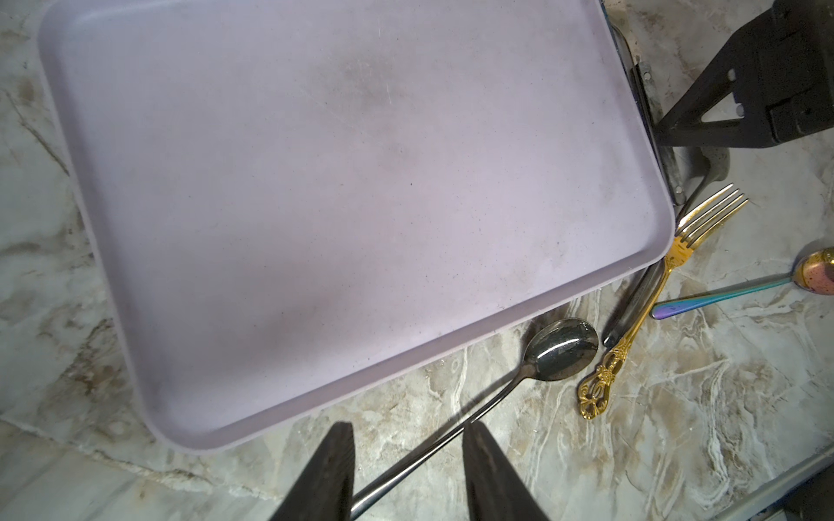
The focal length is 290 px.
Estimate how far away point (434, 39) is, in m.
0.21
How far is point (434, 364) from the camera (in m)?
0.20
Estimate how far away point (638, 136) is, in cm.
24.1
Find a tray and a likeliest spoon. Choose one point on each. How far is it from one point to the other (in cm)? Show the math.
Tray: at (360, 178), depth ≈ 19.6 cm
Likeliest spoon: at (560, 351), depth ≈ 19.7 cm
Gap across the image ≈ 17.4 cm
Depth gap = 19.7 − 19.6 = 0.1 cm
Distance = √(gap across the image² + depth gap²) = √(17.4² + 0.1²) = 17.4 cm
